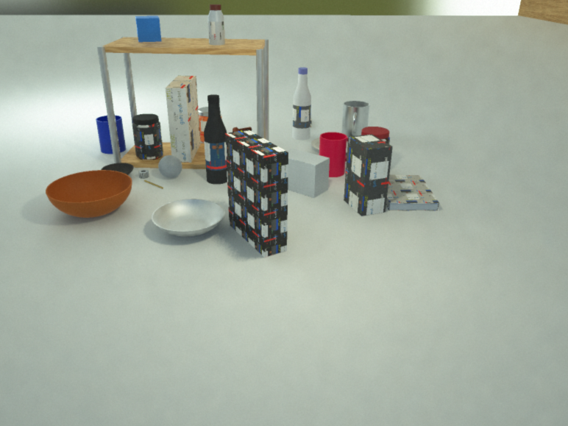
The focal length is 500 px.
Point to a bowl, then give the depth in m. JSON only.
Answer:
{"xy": [187, 217], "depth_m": 1.166}

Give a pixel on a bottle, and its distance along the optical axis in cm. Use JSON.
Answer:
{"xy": [215, 143], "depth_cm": 129.9}

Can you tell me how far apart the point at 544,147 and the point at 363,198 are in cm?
84.4

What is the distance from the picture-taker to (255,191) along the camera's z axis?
3.230 ft

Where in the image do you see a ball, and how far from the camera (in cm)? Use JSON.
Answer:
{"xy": [170, 166], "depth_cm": 134.4}

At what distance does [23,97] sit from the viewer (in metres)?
2.163

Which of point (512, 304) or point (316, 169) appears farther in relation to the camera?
point (316, 169)

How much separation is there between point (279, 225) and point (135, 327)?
0.338 m

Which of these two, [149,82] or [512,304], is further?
[149,82]

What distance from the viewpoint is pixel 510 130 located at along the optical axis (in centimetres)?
181.2

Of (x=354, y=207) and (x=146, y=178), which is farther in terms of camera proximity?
(x=146, y=178)

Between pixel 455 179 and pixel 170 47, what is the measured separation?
33.39 inches

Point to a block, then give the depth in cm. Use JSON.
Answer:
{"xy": [148, 29], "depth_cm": 137.2}

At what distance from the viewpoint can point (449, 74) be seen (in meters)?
2.704

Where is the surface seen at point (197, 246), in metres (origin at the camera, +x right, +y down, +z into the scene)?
(-0.182, 0.070, 1.059)

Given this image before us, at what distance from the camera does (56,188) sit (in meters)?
1.199

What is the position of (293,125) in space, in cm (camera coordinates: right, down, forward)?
(3.3, -29.3, 168.3)

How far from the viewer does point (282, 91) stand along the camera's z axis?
2.312m

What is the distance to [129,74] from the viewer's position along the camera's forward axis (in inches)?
59.45

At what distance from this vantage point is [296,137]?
169.2 cm

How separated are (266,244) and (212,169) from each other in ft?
1.313
